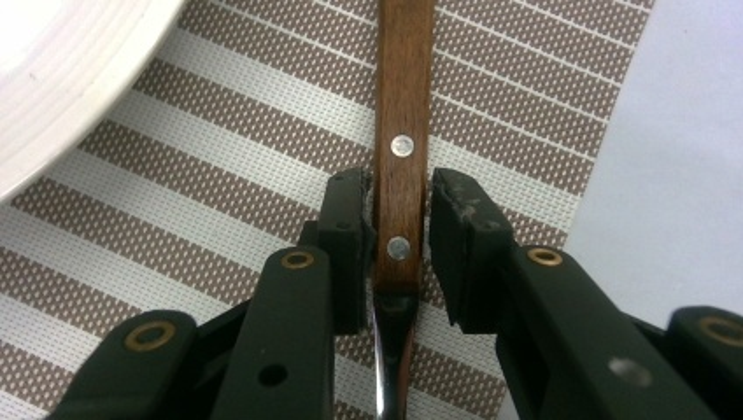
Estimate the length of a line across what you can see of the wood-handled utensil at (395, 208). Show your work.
Actual span ≈ 1.3 cm
Edges: (374, 208), (425, 210)
Apparent span = √((425 - 374)² + (210 - 208)²) = 51 px
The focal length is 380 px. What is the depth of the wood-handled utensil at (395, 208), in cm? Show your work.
Distance = focal length · actual span / apparent span = 380 · 1.3 / 51 = 9.7 cm
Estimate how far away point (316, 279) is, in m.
0.063
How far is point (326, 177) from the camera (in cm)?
11.1
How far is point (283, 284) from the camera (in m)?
0.062
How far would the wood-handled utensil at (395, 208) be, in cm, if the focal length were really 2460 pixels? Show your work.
Distance = focal length · actual span / apparent span = 2460 · 1.3 / 51 = 62.7 cm
